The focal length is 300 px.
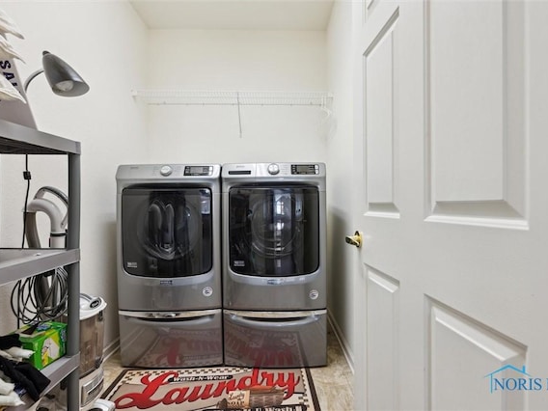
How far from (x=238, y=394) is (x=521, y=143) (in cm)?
166

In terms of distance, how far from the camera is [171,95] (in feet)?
8.43

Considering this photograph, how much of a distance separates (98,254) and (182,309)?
0.63 m

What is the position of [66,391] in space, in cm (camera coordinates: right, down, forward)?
(-70, 63, 104)

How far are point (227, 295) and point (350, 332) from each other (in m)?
0.79

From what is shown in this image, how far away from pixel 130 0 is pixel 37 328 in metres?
2.32

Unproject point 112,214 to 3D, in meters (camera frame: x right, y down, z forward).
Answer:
(-1.10, 0.06, 2.08)

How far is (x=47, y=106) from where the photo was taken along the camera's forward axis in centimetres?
151

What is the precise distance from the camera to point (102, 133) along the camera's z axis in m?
1.97

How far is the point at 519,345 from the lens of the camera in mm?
447

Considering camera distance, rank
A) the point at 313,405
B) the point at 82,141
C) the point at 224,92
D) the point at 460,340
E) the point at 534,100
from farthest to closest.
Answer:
1. the point at 224,92
2. the point at 82,141
3. the point at 313,405
4. the point at 460,340
5. the point at 534,100

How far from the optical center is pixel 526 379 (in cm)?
44

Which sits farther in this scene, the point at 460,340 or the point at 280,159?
the point at 280,159

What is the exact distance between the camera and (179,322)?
184 cm

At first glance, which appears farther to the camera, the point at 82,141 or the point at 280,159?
the point at 280,159

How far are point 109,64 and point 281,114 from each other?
1.30 m

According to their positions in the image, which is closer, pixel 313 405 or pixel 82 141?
pixel 313 405

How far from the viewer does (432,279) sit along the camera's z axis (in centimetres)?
64

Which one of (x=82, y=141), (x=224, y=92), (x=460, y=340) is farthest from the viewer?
(x=224, y=92)

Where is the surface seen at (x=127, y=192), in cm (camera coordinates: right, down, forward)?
(-88, -8, 185)

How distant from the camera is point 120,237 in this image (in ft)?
6.08

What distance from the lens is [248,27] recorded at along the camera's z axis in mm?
2557

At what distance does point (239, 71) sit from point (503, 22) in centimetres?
240
